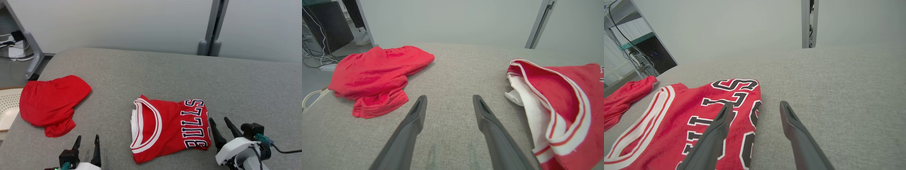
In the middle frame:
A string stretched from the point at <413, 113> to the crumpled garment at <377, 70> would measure 17.1 cm.
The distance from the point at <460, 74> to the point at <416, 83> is 9.5 cm.
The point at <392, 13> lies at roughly 64.3 cm from the camera.
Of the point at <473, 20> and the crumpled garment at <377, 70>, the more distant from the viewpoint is the point at <473, 20>.
